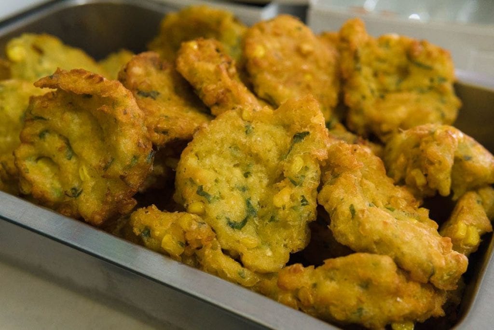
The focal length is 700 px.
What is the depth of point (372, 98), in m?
0.391
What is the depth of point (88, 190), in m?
0.309
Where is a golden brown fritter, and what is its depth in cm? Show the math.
Position in the image: (256, 179)
Opposite edges: (241, 261), (283, 104)
Apparent span = sqrt((283 - 241)^2 + (261 - 104)^2) = 163 px
Actual span: about 7.0 cm
Distance = focal length * actual span / apparent span = 700 * 7.0 / 163 = 30.1 cm
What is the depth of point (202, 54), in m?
0.358
